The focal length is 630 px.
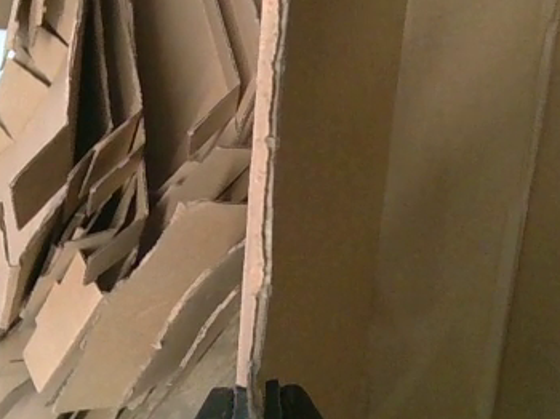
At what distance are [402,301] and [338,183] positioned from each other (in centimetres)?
6.4

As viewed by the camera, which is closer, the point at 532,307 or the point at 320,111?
the point at 320,111

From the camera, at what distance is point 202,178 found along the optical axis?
318 mm

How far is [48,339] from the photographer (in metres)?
0.364

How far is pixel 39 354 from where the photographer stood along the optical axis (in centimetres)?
37.7

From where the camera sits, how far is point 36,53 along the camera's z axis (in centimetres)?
49.4

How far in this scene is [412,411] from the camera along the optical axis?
0.215 m

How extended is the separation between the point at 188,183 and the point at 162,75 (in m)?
0.114

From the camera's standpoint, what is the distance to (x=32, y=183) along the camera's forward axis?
0.276 metres

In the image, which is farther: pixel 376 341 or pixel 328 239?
pixel 376 341

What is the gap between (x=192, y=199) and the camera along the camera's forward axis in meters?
0.333

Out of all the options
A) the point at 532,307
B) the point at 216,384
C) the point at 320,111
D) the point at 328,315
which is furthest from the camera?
the point at 216,384

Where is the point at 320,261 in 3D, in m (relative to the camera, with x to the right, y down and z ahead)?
(0.010, 0.012, 0.152)

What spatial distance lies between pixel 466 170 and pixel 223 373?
0.697 ft

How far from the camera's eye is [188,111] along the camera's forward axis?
0.371 m

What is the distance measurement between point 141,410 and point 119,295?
0.158 m

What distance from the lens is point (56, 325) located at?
352 millimetres

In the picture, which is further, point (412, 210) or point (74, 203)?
point (74, 203)

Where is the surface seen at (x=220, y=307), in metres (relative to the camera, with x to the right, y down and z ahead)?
(-0.027, 0.044, 0.281)

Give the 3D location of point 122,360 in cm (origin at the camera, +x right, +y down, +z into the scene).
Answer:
(-8.8, 8.4, 34.6)

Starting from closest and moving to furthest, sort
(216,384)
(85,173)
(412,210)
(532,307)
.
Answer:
(412,210) → (532,307) → (85,173) → (216,384)

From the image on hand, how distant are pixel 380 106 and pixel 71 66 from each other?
0.583 ft

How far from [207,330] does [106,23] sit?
20.0cm
